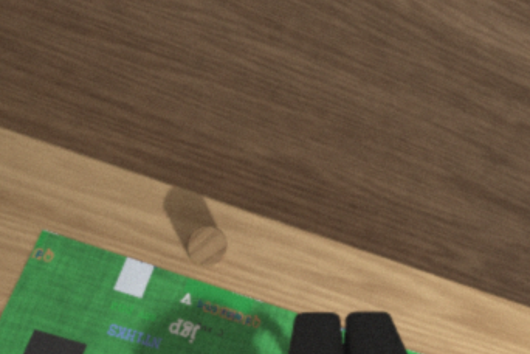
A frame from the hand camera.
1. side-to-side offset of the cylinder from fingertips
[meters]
Left 0.088 metres.
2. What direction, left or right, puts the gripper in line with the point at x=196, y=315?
Left.
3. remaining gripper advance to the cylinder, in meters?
0.264 metres.
